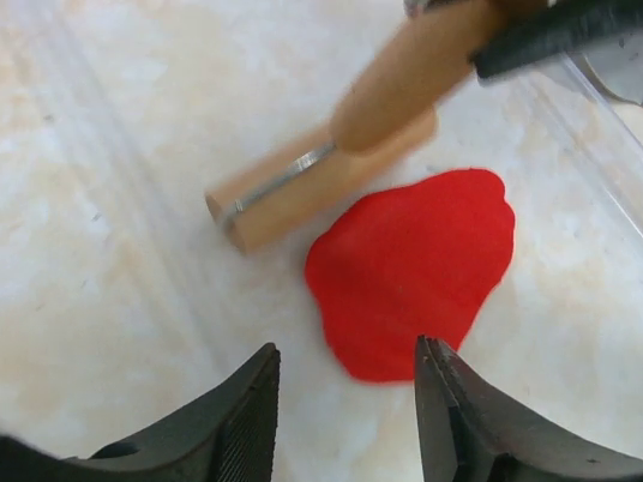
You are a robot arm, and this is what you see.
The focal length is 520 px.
Operator: Does the brown-handled spatula seen at (623, 60) appear to the left or to the right of the roller seen at (382, 122) in the frame?
a) right b) left
Robot: a)
Operator: In comparison to the brown-handled spatula seen at (623, 60), how is the roller seen at (382, 122) placed relative to the camera: closer or farther?
a) closer b) farther
Robot: a)
